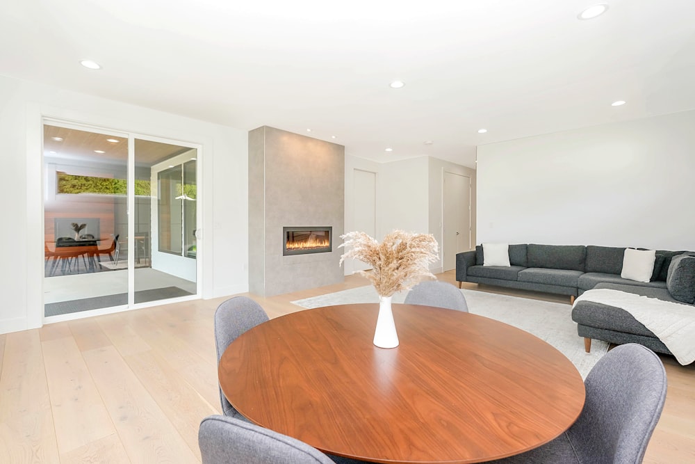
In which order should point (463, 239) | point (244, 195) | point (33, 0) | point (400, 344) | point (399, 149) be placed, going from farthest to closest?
point (463, 239)
point (399, 149)
point (244, 195)
point (33, 0)
point (400, 344)

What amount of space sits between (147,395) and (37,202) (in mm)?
2708

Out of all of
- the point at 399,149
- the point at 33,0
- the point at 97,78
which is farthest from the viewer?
the point at 399,149

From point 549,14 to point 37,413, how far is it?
13.6 ft

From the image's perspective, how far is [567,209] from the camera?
5.01m

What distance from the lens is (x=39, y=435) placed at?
1.71m

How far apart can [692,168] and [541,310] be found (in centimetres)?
269

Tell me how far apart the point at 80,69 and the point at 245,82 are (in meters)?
1.50

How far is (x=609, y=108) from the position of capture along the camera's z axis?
158 inches

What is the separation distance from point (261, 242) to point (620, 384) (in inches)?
174

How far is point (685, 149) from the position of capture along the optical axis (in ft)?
13.6

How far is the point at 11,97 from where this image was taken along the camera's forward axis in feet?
10.5

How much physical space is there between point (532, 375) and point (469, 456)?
458 millimetres

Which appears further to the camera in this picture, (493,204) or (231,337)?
(493,204)

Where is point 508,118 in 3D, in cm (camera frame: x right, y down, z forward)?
(220, -155, 436)

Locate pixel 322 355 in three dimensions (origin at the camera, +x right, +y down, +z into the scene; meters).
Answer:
(-0.09, 0.43, 1.11)

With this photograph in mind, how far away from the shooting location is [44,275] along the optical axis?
3459 millimetres

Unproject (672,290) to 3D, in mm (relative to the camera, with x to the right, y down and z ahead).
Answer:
(3142, 565, 3082)

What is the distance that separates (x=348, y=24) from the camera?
90.2 inches

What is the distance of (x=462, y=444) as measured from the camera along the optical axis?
0.66 meters

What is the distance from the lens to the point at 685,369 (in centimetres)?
247

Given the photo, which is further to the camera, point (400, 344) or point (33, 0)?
point (33, 0)

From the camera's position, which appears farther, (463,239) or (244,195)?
(463,239)
